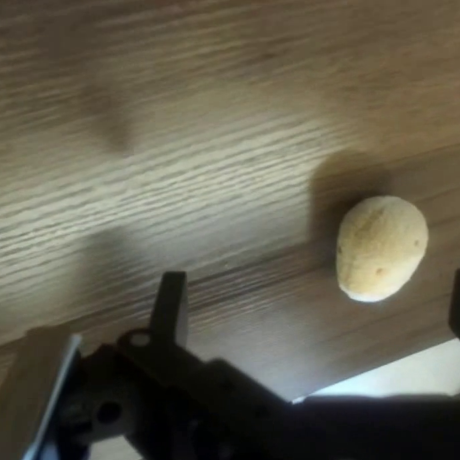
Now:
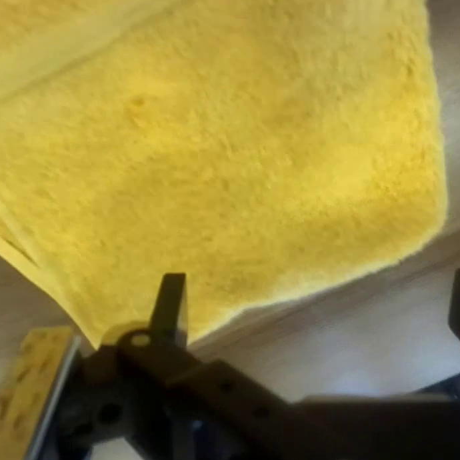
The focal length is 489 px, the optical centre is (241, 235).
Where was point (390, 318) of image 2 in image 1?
hidden
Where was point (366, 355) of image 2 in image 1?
hidden
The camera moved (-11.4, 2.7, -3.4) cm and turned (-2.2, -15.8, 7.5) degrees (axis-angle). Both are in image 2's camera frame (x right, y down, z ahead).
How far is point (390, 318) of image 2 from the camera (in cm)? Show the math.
In image 1: hidden, so can't triangulate
Depth ≈ 29.7 cm
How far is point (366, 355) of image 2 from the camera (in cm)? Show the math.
In image 1: hidden, so can't triangulate
Depth ≈ 32.2 cm
